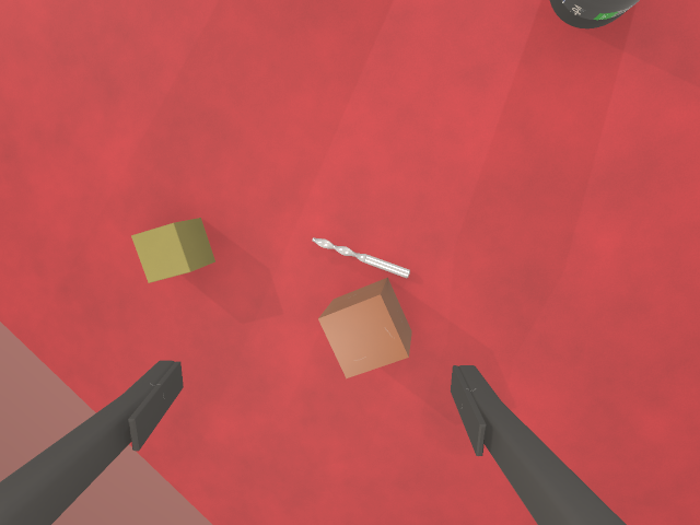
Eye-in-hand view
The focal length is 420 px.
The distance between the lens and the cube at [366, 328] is 26.3 cm.
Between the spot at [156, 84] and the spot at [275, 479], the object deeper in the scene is the spot at [275, 479].
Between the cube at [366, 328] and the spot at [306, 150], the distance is 13.0 cm.
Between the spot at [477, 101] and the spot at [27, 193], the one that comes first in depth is the spot at [477, 101].
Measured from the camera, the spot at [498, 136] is 26.6 cm away.
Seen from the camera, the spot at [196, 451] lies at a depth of 36.4 cm.
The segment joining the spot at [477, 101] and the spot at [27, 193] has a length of 35.8 cm.
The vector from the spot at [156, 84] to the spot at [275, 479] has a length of 32.8 cm.
